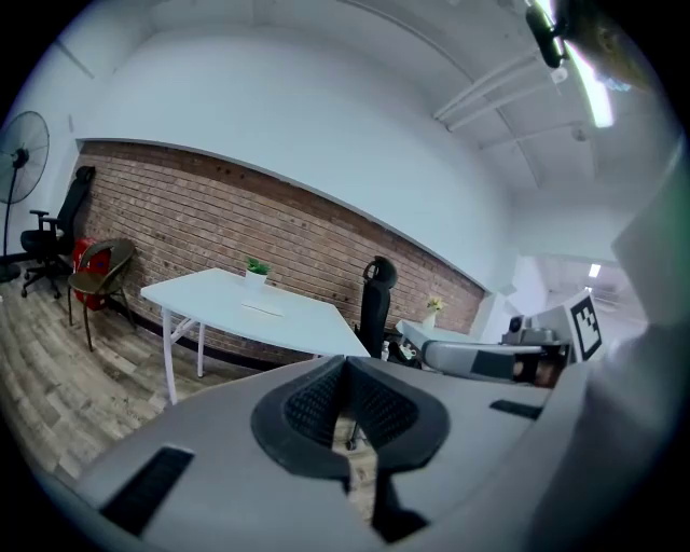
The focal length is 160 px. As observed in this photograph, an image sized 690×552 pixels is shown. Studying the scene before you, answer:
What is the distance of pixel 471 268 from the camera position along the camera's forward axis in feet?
5.202

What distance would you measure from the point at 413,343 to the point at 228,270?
59.39 inches

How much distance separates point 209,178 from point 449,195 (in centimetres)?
201.1

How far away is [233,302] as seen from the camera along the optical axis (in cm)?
54.5

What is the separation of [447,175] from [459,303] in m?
1.486

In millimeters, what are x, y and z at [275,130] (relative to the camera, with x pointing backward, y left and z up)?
(-813, 458, 951)

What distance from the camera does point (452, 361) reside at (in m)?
0.105

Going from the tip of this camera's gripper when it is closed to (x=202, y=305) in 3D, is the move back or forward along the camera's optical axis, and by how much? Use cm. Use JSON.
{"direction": "forward", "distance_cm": 31.0}

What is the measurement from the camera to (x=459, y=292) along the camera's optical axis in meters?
1.753

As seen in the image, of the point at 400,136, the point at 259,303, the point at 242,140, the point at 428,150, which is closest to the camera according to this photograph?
the point at 259,303

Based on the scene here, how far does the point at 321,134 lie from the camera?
910 millimetres

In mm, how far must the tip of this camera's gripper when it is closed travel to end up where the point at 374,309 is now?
752

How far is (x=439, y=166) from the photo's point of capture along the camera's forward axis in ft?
4.102

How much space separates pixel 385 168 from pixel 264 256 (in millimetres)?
1095

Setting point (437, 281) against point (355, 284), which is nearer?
point (355, 284)

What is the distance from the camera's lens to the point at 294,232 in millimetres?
1095

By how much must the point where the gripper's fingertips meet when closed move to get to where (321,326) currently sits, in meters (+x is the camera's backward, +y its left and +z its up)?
(-0.563, 0.108, -0.163)

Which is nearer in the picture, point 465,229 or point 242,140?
point 242,140

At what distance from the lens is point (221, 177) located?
0.870 metres

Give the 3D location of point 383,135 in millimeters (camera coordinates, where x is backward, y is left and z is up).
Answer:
(-1041, -301, 1113)

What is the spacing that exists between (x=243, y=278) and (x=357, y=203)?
882 millimetres

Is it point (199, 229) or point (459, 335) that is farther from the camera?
point (459, 335)

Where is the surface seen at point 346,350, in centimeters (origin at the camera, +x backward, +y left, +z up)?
(-53.0, -0.5, -25.9)

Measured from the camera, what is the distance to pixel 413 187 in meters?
1.190

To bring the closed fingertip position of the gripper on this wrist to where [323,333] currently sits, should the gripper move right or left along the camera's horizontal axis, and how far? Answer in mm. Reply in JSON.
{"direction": "left", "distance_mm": 90}

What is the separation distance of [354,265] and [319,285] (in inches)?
12.09

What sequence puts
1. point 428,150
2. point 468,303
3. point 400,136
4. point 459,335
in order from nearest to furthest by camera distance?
1. point 400,136
2. point 428,150
3. point 459,335
4. point 468,303
